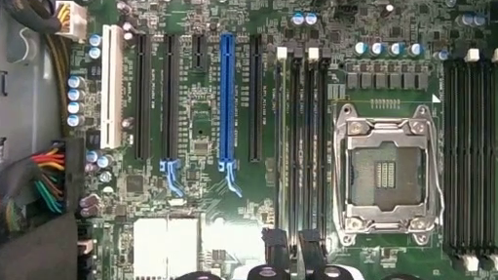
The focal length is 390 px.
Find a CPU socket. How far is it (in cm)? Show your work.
Pixel: (387, 191)
Endpoints: (387, 118), (388, 233)
Size in the image = √((388 - 387)² + (233 - 118)²) = 115 px
Real size ≈ 8.2 cm
Distance from the camera = focal length × real size / size in the image = 390 × 8.2 / 115 = 27.8 cm
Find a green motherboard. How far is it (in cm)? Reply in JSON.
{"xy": [171, 217], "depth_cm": 27.7}
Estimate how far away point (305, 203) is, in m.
0.28
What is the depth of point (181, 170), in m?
0.28
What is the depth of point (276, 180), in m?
0.28
